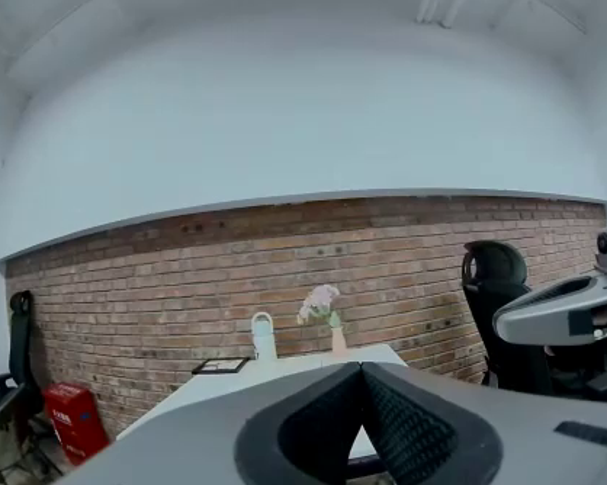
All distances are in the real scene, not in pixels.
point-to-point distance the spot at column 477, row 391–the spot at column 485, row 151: 50 inches
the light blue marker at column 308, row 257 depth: Not in the image
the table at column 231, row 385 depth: 27 inches
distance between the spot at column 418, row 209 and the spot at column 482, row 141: 21 inches
